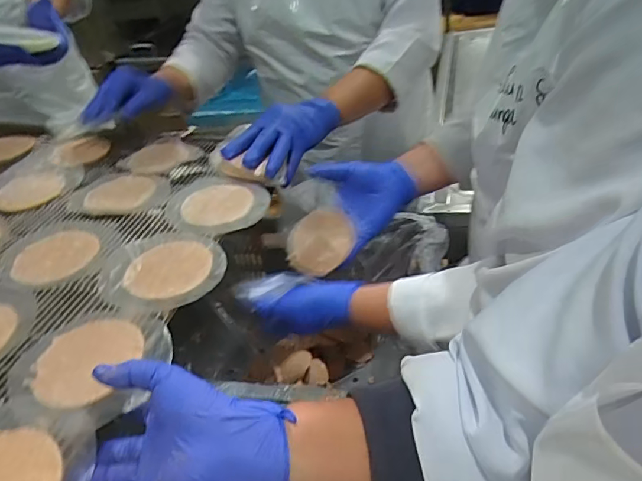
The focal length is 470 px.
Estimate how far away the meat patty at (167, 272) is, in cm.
47.4
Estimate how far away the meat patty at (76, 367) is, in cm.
38.9
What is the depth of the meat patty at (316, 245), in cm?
60.6
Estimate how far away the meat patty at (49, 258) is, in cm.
50.7
